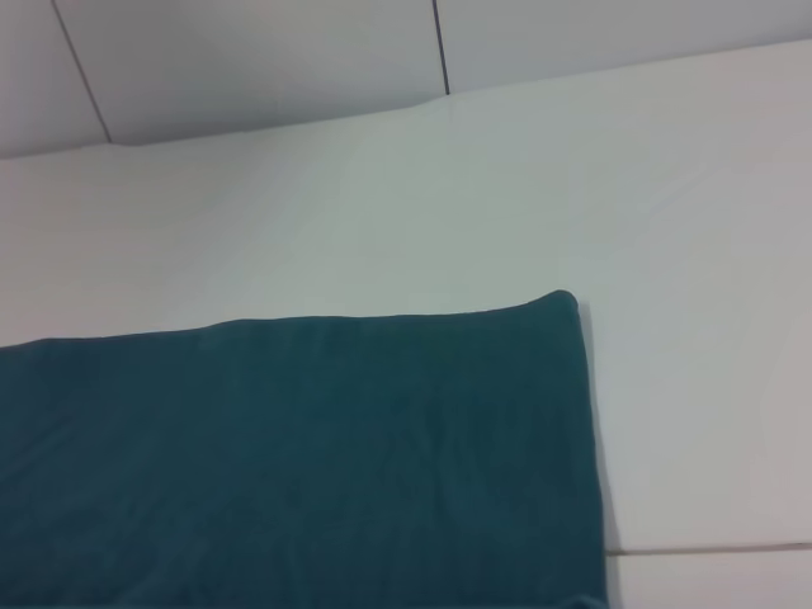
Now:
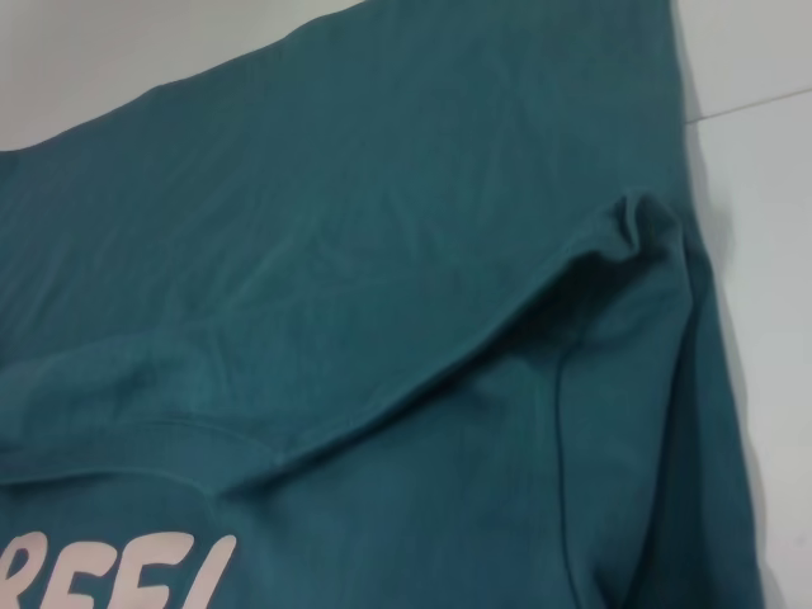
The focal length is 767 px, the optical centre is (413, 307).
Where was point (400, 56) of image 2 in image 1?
[322, 383]
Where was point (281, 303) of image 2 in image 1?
out of view
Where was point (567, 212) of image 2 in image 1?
out of view
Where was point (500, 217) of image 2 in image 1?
out of view
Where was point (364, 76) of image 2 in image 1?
[282, 395]
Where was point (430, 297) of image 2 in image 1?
out of view
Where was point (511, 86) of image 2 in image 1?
[433, 454]
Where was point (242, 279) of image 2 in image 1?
out of view
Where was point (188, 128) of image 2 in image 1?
[73, 398]
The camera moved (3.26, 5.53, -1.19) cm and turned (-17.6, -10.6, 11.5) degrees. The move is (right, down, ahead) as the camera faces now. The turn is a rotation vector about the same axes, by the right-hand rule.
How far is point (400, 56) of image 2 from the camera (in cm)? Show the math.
In image 1: (322, 383)
Lens distortion: small
Corrected for the turn = (322, 383) rotated by (17.6, 10.6, -11.5) degrees = (457, 148)
Parallax in y = 148 - 56 = 92 px
Pixels from centre = 148 - 307 = -159 px
Depth = (focal length × move down - pixels from centre × move ahead) / parallax = (767 × 5.53 - (-159) × (-1.19)) / 92 = (4241.51 - 189.21) / 92 = 4052.3 / 92 = 44.0 cm
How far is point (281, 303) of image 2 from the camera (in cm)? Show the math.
In image 1: out of view, so can't triangulate
Estimated depth ≈ 36.1 cm
